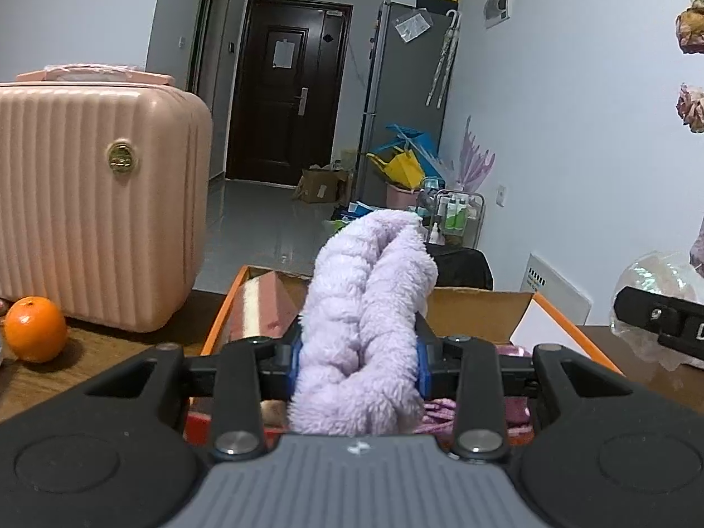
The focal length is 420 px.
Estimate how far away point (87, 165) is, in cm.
30.3
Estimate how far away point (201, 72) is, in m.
3.499
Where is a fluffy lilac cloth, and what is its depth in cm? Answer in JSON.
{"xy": [368, 309], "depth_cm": 12.6}
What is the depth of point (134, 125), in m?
0.300
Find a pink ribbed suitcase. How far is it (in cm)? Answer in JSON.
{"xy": [78, 203], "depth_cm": 31.1}
